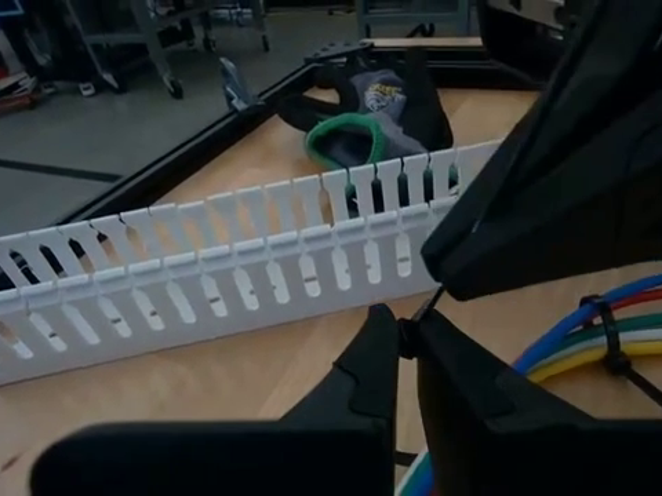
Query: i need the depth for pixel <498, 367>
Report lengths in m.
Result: 0.071
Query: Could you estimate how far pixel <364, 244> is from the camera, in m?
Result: 0.189
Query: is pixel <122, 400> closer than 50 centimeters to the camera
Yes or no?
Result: yes
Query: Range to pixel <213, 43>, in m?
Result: 3.851
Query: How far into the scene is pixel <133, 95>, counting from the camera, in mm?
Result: 3179
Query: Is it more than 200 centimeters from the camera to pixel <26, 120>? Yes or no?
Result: yes
